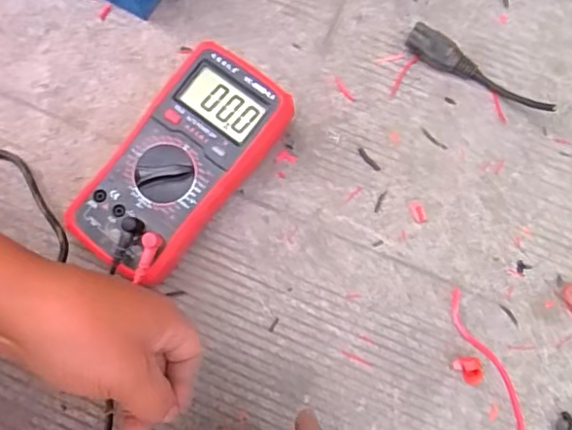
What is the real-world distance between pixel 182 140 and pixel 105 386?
20.9 centimetres

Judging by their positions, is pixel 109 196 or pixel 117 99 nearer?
pixel 109 196

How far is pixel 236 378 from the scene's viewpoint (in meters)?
0.43

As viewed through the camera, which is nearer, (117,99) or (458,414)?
(458,414)

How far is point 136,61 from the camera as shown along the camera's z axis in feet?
1.64

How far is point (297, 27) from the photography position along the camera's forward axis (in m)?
0.51

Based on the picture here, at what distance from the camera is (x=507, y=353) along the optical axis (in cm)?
44.4

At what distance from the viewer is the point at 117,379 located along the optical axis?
10.97 inches

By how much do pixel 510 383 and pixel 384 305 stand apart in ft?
0.37

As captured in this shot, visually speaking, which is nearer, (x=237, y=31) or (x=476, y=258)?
(x=476, y=258)

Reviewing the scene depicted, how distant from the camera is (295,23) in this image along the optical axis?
0.51 meters

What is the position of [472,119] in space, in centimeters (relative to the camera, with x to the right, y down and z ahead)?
(16.3, -8.3, 49.3)

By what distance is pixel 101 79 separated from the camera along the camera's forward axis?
494 mm

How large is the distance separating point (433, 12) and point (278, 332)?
0.32 meters

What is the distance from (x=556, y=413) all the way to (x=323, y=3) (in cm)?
39.7

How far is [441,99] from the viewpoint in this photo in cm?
49.6

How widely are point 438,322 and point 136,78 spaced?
328 millimetres

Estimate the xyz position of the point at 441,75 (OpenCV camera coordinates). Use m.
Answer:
(0.137, -0.123, 0.500)

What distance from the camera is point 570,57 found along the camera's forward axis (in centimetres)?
51.2

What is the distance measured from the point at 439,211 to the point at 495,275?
0.07 m

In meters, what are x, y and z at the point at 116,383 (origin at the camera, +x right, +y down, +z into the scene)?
(-0.084, 0.083, 0.278)
